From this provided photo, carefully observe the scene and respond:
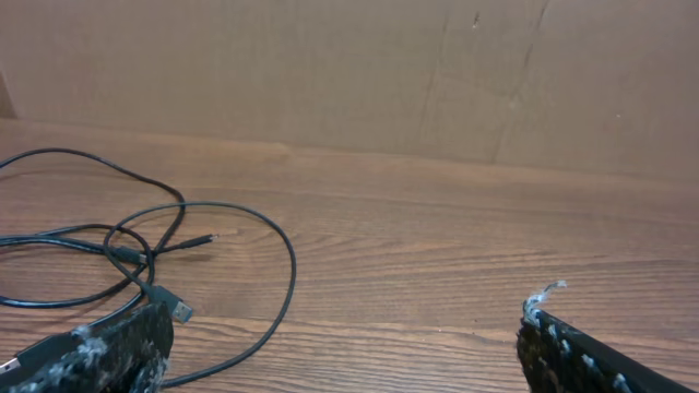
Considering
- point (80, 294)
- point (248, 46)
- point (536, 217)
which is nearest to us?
point (80, 294)

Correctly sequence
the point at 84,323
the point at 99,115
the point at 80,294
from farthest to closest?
the point at 99,115 > the point at 80,294 > the point at 84,323

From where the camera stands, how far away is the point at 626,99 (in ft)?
1.96

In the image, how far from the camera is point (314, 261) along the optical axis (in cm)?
36.3

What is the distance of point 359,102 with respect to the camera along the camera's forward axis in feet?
1.90

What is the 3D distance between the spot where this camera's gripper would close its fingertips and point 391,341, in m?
0.21

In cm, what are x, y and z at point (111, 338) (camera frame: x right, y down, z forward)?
(-4.9, 2.9, 7.2)

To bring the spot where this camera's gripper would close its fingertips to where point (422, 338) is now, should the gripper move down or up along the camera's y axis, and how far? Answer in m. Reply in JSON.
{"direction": "down", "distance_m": 0.084}

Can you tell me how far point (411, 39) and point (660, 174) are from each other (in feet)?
1.81

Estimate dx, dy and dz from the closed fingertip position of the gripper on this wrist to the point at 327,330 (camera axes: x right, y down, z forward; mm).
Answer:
(-18, 75, 197)

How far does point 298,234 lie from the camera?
0.40 meters

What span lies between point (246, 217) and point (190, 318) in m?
0.15

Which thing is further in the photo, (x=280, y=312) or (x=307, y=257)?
(x=307, y=257)

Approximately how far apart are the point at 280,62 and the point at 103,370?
1.758 ft

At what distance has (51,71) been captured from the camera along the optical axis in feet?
1.75

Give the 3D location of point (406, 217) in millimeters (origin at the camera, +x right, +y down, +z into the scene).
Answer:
(72, 25, 453)

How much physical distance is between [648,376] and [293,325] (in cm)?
26.2

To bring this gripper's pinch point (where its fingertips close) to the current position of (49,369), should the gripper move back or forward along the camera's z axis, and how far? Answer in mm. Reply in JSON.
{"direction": "back", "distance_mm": 36}

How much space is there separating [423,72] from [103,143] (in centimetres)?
50.5

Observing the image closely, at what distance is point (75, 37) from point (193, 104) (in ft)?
0.59

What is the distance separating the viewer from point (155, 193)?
0.43 m

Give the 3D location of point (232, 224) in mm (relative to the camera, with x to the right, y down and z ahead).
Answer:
(-134, 30, 400)

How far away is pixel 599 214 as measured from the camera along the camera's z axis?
0.52m

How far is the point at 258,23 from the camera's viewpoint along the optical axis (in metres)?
0.52

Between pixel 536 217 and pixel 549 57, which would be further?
pixel 549 57

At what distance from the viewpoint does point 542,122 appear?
0.61 metres
